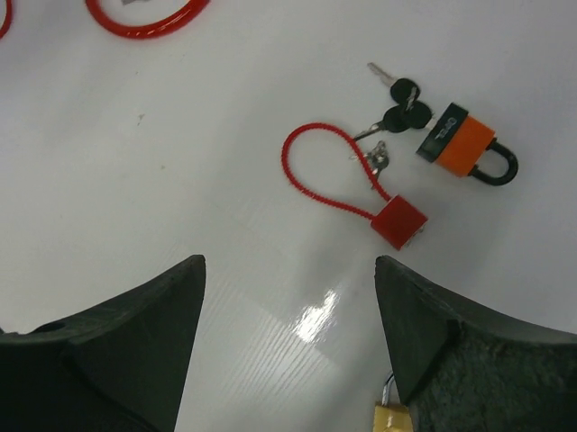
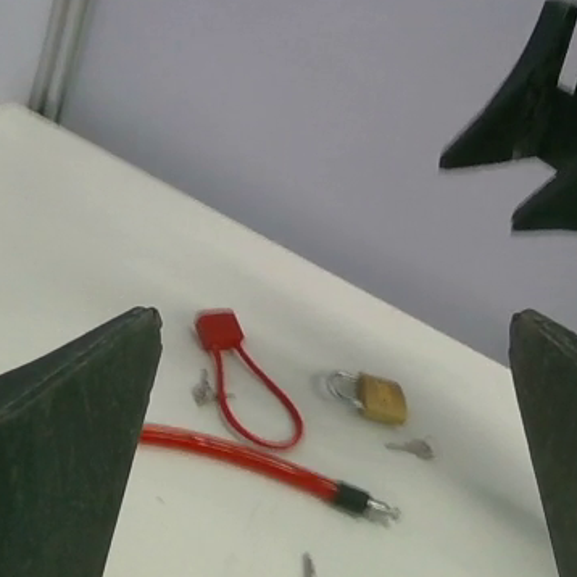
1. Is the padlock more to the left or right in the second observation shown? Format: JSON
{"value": "right"}
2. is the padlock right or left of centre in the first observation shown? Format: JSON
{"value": "right"}
